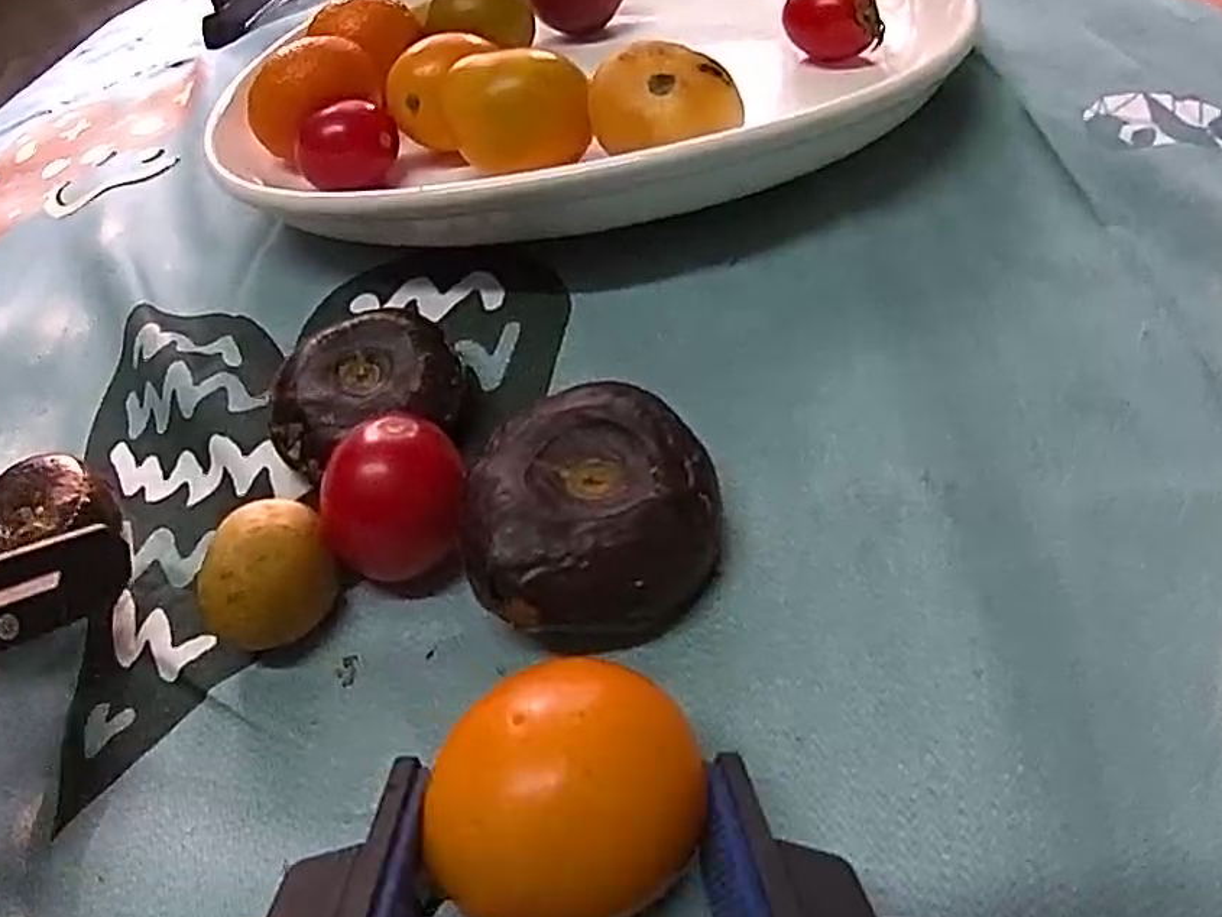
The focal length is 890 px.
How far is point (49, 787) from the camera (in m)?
0.154
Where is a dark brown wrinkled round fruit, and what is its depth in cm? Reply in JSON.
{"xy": [589, 535], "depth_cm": 13.7}
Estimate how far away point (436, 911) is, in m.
0.120
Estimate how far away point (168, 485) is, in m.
0.205
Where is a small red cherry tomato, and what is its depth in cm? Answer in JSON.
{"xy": [349, 143], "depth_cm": 23.1}
